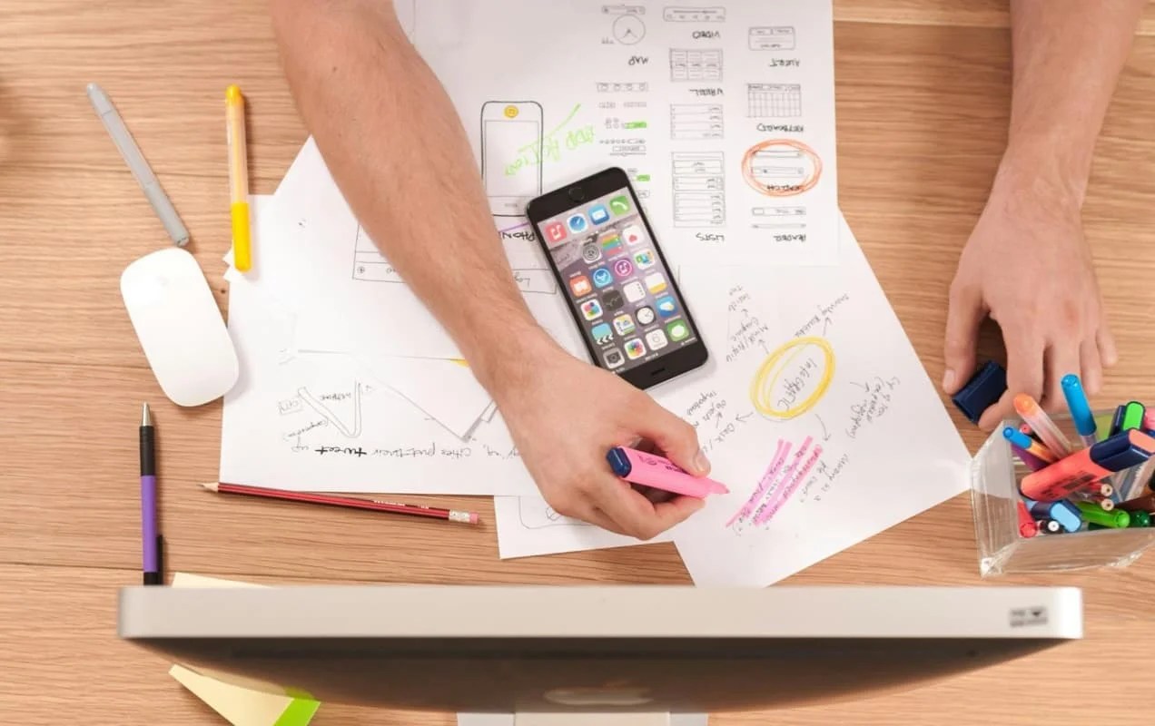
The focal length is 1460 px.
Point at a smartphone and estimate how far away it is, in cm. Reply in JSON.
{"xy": [616, 280], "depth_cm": 106.7}
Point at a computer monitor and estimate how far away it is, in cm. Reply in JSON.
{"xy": [597, 641], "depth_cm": 69.1}
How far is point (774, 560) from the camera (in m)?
1.028
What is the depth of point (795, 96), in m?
1.102
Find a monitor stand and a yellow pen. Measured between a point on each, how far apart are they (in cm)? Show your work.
Monitor stand: at (582, 721), depth ≈ 90.0 cm
Yellow pen: at (238, 178), depth ≈ 108.3 cm
Gap across the image ≈ 43.9 cm
Depth gap = 108.3 - 90.0 = 18.3 cm
Total distance = sqrt(gap across the image^2 + depth gap^2) = sqrt(43.9^2 + 18.3^2) = 47.6 cm
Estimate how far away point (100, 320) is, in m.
1.070
